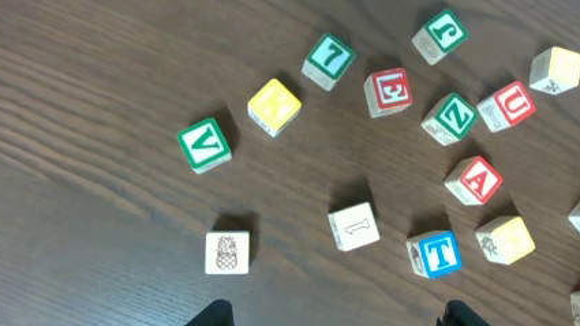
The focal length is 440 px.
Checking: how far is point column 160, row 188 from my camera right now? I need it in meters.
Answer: 0.355 meters from the camera.
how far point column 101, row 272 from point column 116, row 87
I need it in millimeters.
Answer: About 142 millimeters.
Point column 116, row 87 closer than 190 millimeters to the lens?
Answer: nope
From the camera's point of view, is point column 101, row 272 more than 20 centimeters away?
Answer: yep
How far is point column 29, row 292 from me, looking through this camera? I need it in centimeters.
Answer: Point column 29, row 292 sits about 33.8 centimeters away.
